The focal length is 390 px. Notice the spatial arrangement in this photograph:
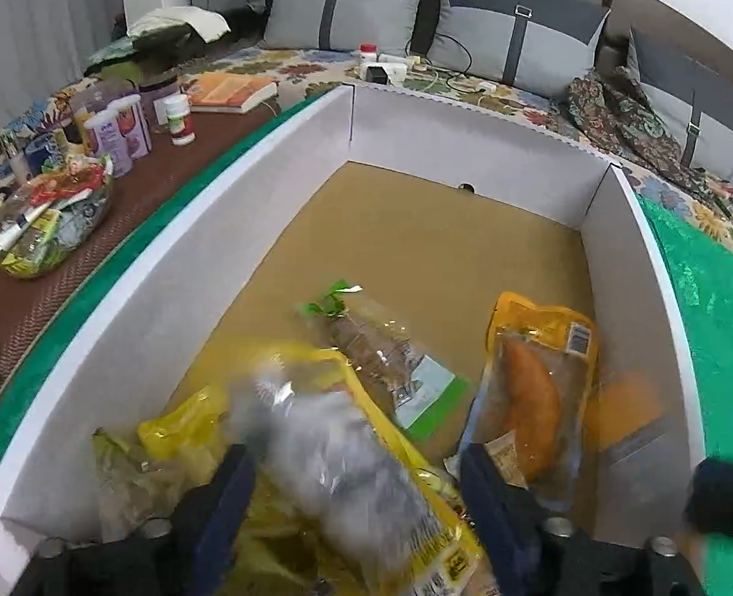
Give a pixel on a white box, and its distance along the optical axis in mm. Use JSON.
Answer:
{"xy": [150, 272], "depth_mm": 179}

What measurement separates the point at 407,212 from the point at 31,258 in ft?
1.57

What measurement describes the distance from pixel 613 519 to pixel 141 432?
0.29 meters

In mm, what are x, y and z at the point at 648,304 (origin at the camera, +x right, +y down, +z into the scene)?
(198, -3, 219)

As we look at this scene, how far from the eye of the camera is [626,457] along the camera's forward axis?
0.617ft

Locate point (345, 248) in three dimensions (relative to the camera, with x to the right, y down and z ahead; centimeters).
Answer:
(-1.8, -4.4, 34.0)

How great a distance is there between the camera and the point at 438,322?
29.3 cm

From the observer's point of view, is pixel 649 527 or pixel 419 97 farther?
pixel 419 97

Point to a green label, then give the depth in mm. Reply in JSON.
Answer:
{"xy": [440, 407], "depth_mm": 244}

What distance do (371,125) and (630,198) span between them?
0.915 ft

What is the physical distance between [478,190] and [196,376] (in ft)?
1.14

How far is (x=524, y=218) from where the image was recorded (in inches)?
15.84

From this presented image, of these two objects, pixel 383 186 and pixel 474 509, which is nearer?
pixel 474 509

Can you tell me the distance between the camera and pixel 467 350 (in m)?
0.28

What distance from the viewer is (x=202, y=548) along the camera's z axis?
63 mm

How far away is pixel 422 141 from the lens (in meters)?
0.40

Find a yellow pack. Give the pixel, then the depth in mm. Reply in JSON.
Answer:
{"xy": [162, 447], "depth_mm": 177}

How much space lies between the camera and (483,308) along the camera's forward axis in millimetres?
307

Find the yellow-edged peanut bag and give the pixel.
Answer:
(369, 485)

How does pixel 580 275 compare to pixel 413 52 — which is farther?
pixel 413 52

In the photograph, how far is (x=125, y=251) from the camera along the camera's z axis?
32.0 centimetres

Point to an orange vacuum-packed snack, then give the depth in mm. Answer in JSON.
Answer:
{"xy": [531, 397], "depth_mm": 236}
